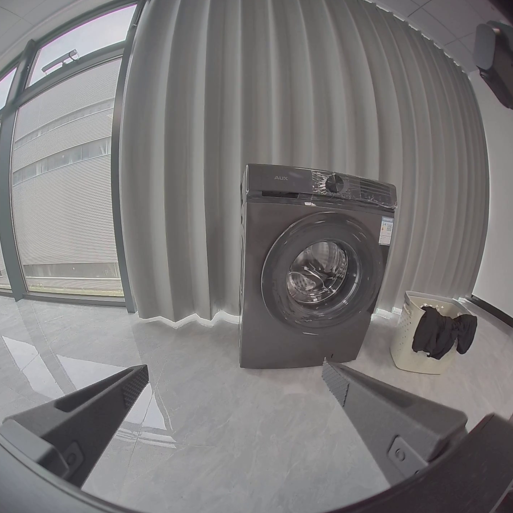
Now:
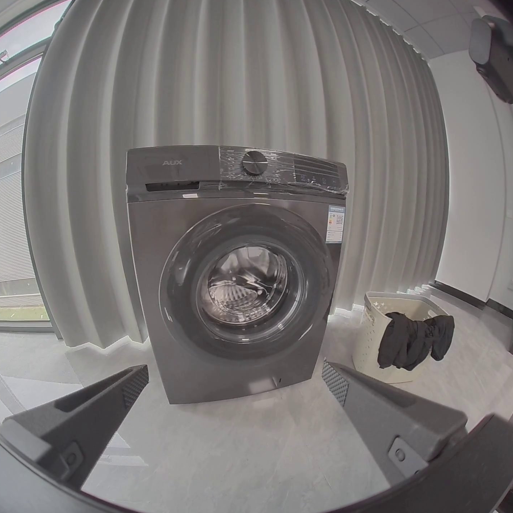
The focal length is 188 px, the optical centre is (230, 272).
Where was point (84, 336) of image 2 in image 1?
[157, 310]
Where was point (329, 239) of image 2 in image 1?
[381, 242]
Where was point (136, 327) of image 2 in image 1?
[207, 306]
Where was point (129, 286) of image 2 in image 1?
[208, 269]
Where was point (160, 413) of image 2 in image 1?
[231, 374]
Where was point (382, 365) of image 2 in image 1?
[415, 351]
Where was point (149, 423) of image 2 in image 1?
[221, 382]
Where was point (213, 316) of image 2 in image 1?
[289, 294]
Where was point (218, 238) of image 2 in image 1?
[308, 234]
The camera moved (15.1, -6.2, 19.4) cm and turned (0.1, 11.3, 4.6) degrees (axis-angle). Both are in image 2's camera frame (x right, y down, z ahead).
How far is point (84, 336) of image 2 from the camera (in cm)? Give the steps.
Same point in image 1: (157, 310)
Lens distortion: too large to triangulate
Depth ≈ 88.0 cm
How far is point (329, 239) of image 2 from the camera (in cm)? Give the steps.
Same point in image 1: (381, 242)
Lens distortion: too large to triangulate
Depth ≈ 50.7 cm
